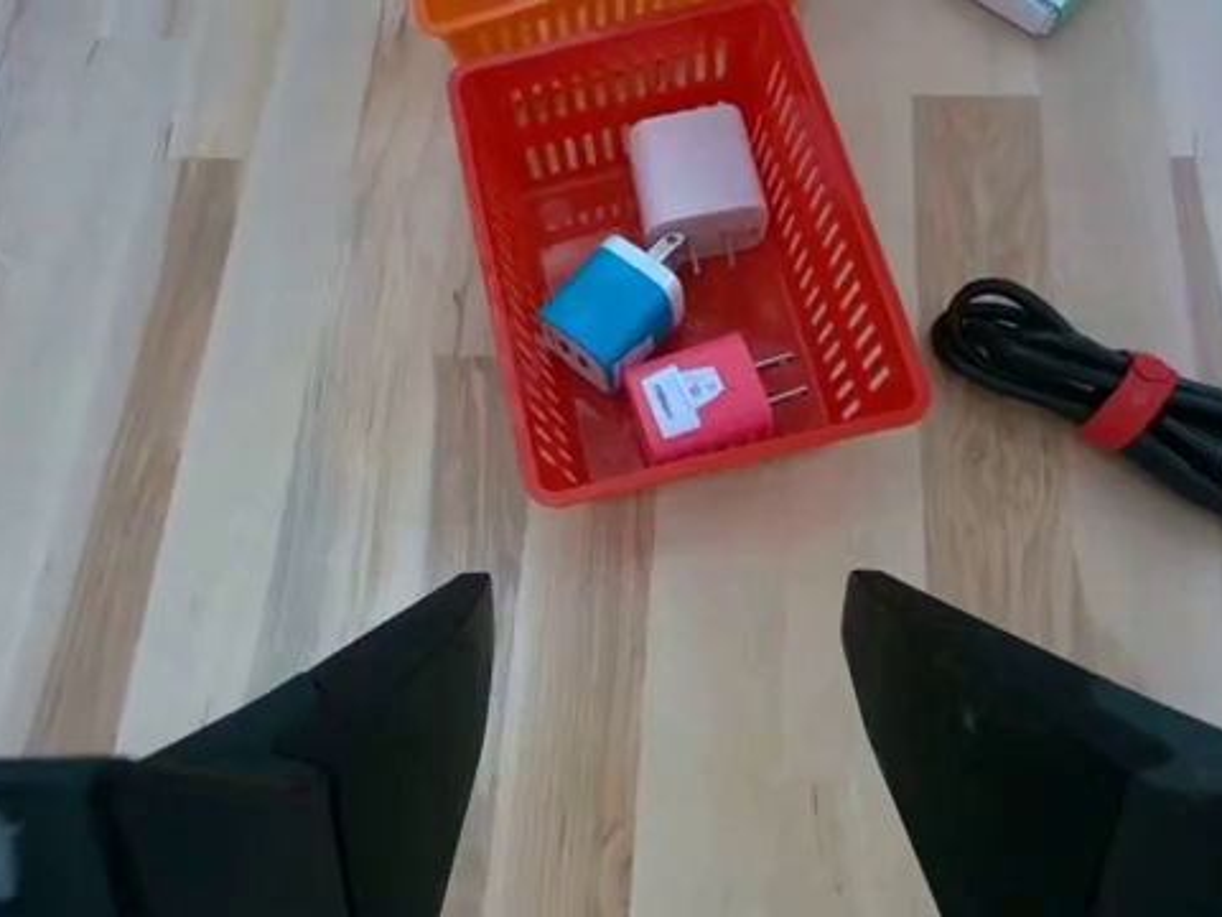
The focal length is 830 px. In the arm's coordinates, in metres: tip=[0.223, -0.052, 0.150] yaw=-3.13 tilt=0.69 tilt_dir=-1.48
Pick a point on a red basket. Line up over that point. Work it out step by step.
Red basket: pixel (548, 103)
Spot straight below the gripper: (667, 698)
Error right in the picture ≈ -0.038 m
Error up in the picture ≈ 0.198 m
Picture right, in the arm's axes = (cos(yaw), sin(yaw)) = (cos(-3.13), sin(-3.13)) = (-1.000, -0.012)
Picture up, in the arm's axes = (-sin(yaw), cos(yaw)) = (0.012, -1.000)
Move = error right × picture right + error up × picture up = -0.038 × (-1.000, -0.012) + 0.198 × (0.012, -1.000) = (0.040, -0.198) m
New position = tip + move = (0.223, -0.052) + (0.040, -0.198) = (0.263, -0.250) m
Length of the move = √(0.040² + (-0.198)²) = 0.202 m
Lined up already (within 0.02 m)? 0.202 ≥ 0.02, so no
